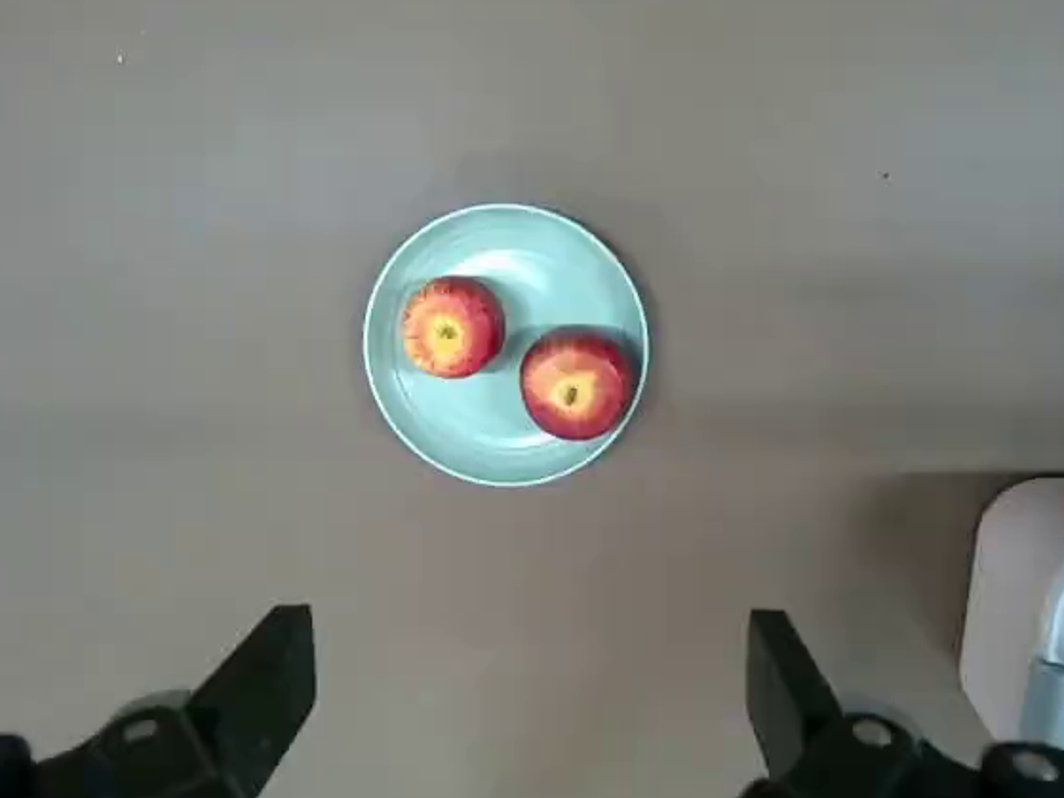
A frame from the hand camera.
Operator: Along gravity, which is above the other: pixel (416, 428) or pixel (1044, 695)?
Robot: pixel (1044, 695)
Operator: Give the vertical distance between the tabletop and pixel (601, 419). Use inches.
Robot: 2.7
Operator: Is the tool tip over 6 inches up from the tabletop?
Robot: yes
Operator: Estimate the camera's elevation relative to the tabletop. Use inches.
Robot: 21.0
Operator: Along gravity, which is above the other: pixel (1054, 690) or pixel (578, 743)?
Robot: pixel (1054, 690)
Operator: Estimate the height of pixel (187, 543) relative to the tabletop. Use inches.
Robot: 0.0
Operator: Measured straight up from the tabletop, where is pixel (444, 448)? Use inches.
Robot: 0.6
